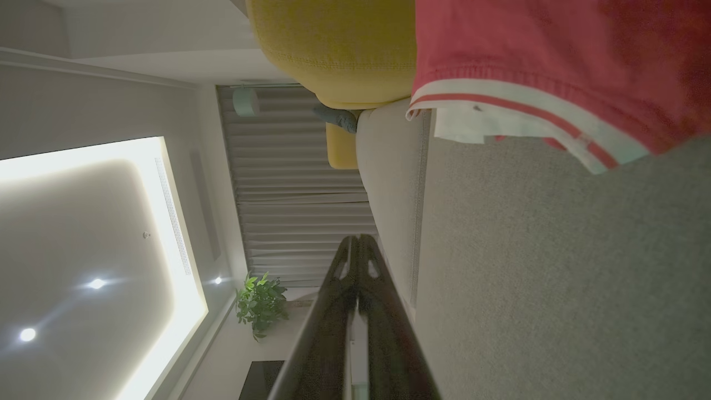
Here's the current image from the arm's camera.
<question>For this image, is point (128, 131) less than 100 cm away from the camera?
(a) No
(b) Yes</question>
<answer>a</answer>
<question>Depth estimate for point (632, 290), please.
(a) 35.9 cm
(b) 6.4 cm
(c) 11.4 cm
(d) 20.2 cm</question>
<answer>c</answer>
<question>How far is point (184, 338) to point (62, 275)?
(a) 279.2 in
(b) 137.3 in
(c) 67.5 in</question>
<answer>c</answer>
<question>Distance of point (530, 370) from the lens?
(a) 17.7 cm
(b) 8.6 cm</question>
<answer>a</answer>
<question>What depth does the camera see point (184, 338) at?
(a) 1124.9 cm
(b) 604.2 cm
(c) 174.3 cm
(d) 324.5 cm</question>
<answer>d</answer>
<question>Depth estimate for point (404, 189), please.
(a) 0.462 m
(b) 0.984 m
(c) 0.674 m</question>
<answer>c</answer>
